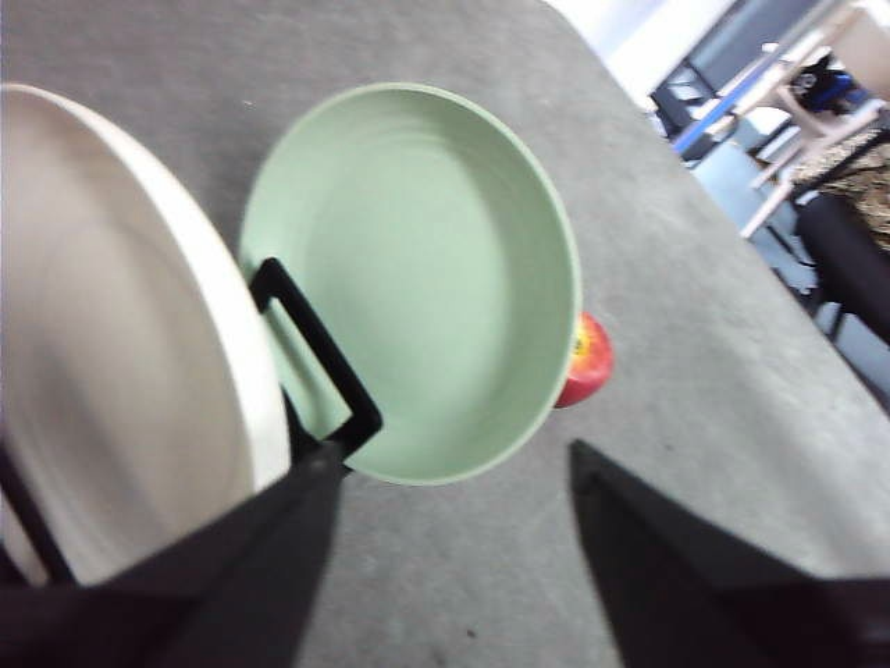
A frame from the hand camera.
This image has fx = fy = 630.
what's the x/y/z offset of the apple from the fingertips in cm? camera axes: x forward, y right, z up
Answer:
31.3, 9.3, 1.5
